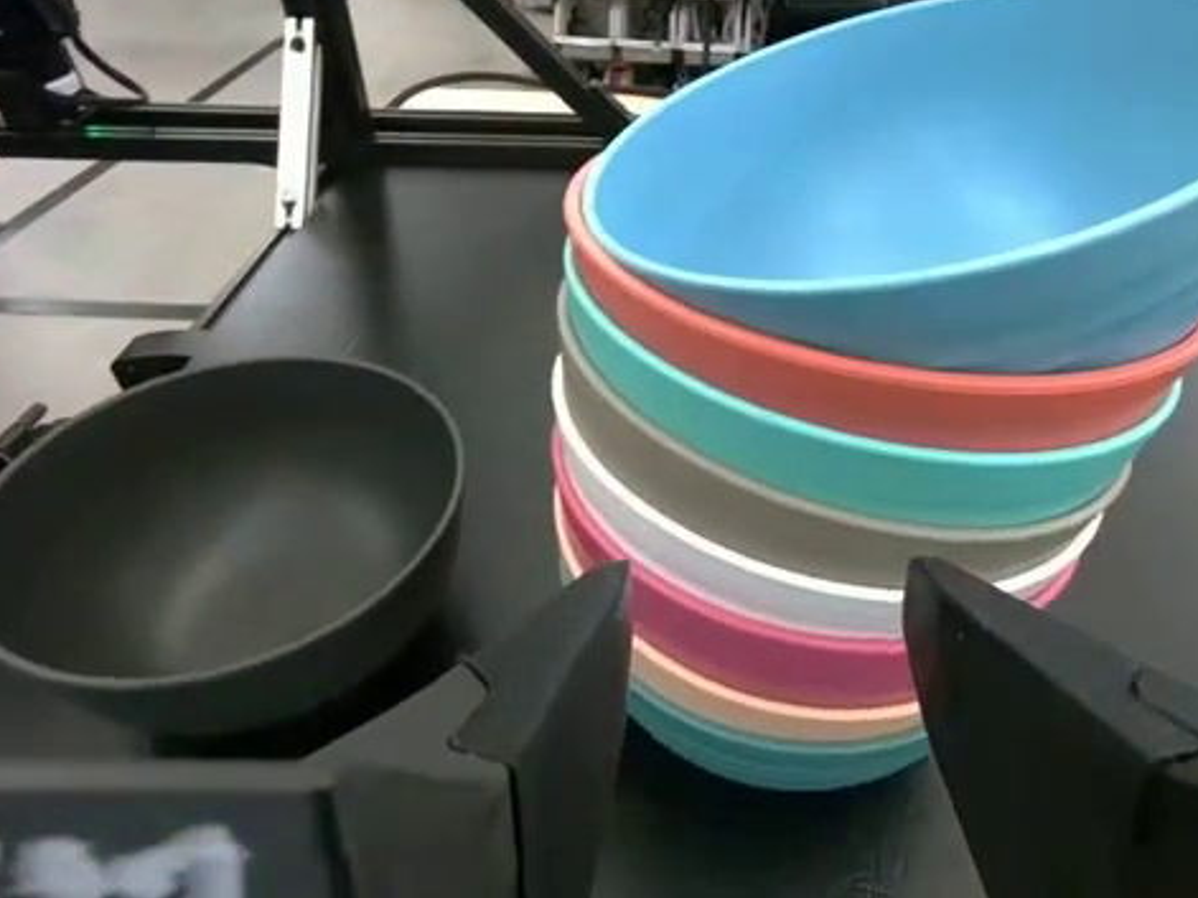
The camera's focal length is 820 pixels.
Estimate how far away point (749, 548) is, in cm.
17.5
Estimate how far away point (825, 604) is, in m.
0.17
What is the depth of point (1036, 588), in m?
0.19
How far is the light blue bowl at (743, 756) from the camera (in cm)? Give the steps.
True size: about 7.5 cm
Edges: (641, 725), (902, 770)
Size in the image = sqrt((902 - 641)^2 + (770 - 725)^2) = 265 px
Depth = focal length * true size / size in the image = 820 * 7.5 / 265 = 23.2 cm
